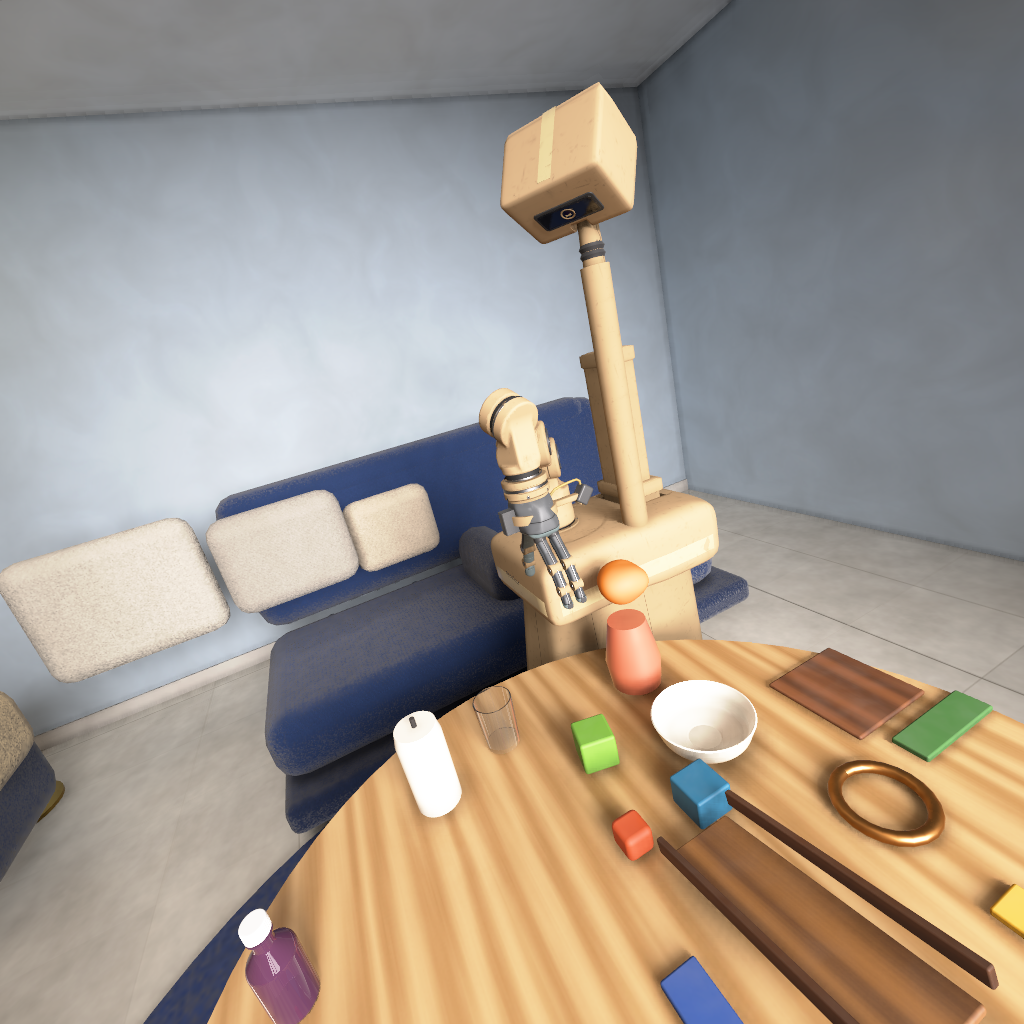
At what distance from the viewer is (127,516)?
2.554 m

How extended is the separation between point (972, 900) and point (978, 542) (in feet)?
8.367

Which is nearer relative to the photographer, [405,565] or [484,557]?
[484,557]

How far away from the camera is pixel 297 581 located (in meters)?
2.045

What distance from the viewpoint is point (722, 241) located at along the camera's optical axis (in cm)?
302.4

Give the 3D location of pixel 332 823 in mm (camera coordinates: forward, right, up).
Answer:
(770, -281, -488)

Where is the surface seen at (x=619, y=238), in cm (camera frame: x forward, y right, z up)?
(337.2, 73.8, 187.9)

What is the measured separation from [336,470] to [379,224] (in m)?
1.490

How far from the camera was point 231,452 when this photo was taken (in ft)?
8.816

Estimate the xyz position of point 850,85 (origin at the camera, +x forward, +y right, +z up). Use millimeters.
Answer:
(2196, 1514, 1908)

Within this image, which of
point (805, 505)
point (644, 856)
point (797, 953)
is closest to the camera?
point (797, 953)

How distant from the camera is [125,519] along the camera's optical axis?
2553 millimetres

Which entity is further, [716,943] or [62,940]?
[62,940]

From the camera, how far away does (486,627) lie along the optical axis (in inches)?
76.22

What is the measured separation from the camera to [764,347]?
3.006 metres

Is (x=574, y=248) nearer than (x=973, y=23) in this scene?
No

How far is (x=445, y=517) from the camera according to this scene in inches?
100.13

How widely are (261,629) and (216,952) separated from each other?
1769 millimetres

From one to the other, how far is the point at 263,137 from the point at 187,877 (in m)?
3.227

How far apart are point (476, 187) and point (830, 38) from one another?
1805 mm

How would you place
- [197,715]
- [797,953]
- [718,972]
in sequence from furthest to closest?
[197,715]
[718,972]
[797,953]

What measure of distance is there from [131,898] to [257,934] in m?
1.733

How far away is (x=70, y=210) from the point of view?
2238mm
